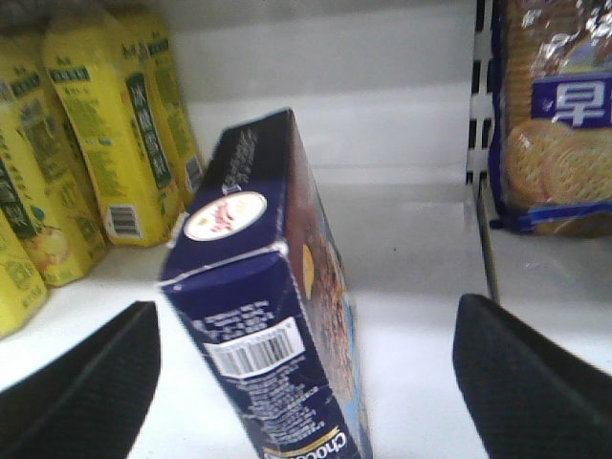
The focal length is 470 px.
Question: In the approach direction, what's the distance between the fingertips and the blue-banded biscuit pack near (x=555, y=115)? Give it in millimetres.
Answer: 207

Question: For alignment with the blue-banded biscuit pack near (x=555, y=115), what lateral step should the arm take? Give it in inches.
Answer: right by 6.4

